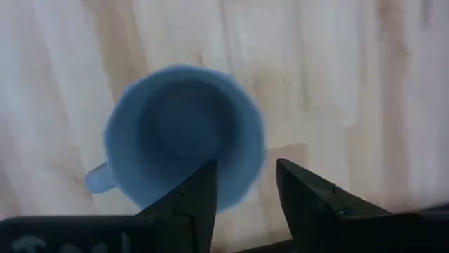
Q: The blue-grey mug is not as close as the handle to which side edge of the photo, right or left?
A: Left.
Q: Does the left half of the photo contain less or more of the handle than the right half?
A: More.
Q: In a top-to-bottom list of what's in the photo, would the blue-grey mug be placed after the handle?
A: No.
Q: Sliding a ruler held flat across the picture from its bottom edge upward, which of the handle or the blue-grey mug does the ruler reach first?
A: The handle.
